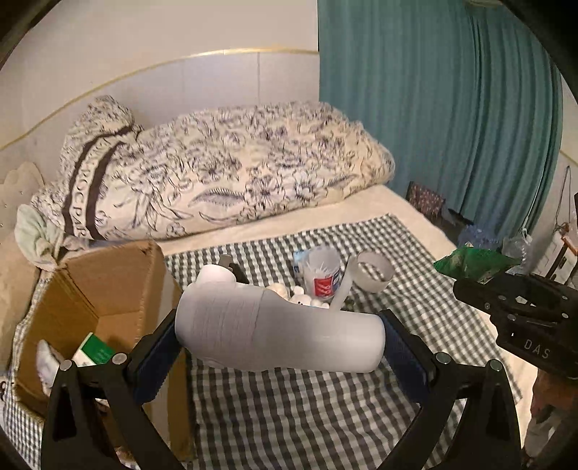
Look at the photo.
Operator: I'd like the distance from the camera to the floral quilt @ (x=231, y=181). Answer in mm. Digits only.
Robot: 520
Operator: How far is the red label @ (x=323, y=287) from me, looking through this camera? Answer in mm. Digits only.
Robot: 342
Operator: Which of these two is further from the camera: the spot at (x=233, y=236), the tape roll @ (x=374, y=271)?
Robot: spot at (x=233, y=236)
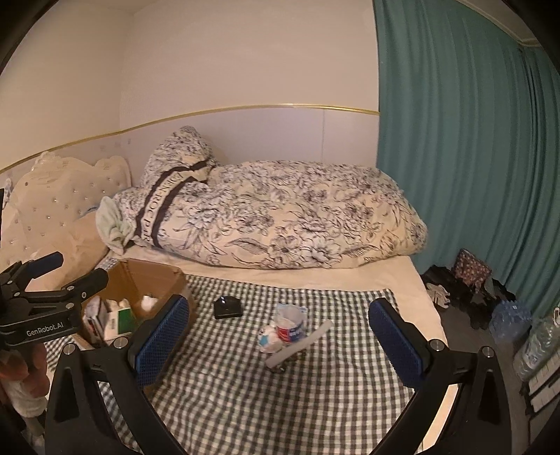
Operator: I'd like the distance from the camera to the checked cloth @ (x=245, y=403). Answer in mm. Digits only.
Robot: 308
Operator: How far is the spot at (x=207, y=81) from me, looking through this camera? Answer in mm. Digits only.
Robot: 1127
Operator: Which of these two is further from the camera: the spot at (x=133, y=289), the spot at (x=442, y=168)?
Robot: spot at (x=442, y=168)
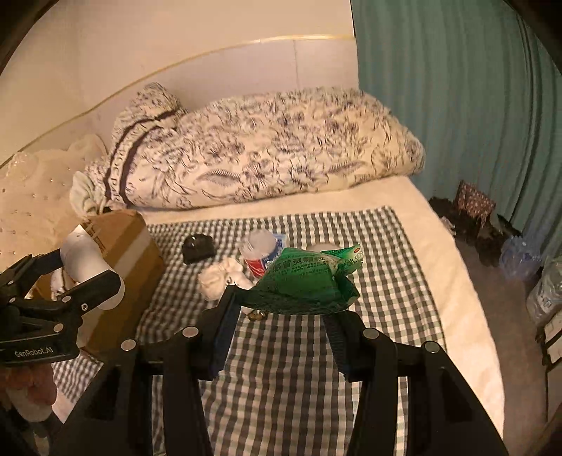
Operator: I'd like the distance from the camera to the checked cloth @ (x=292, y=368). Answer in mm. Digits only.
Robot: 255
Operator: How far is the crumpled tissue @ (x=220, y=277) from me, looking through this camera? Answer in mm. Digits only.
Robot: 363
Operator: Which of these two is further from the camera: the spot at (x=106, y=244), the box @ (x=123, y=253)?
Robot: spot at (x=106, y=244)
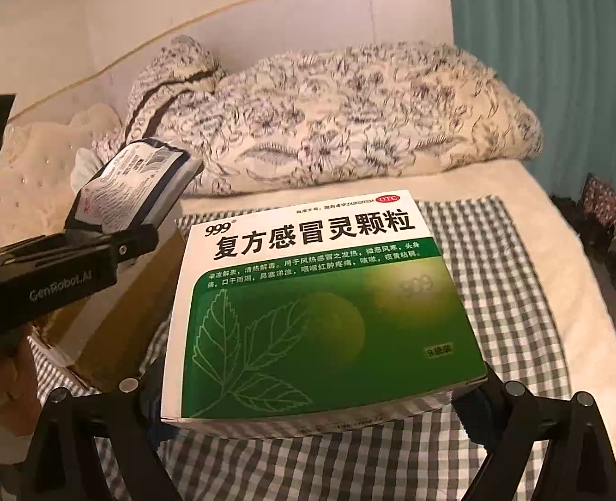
Operator: I'd like the distance from the camera to the green medicine box @ (x=323, y=307). Answer in mm. Digits only.
Robot: 81
Operator: How far is the spot at (x=475, y=352) from me, looking through this camera? Answer in mm. Digits only.
Robot: 65
Operator: Which of these two is further from the camera: the spot at (x=366, y=199), the spot at (x=501, y=184)?
Robot: spot at (x=501, y=184)
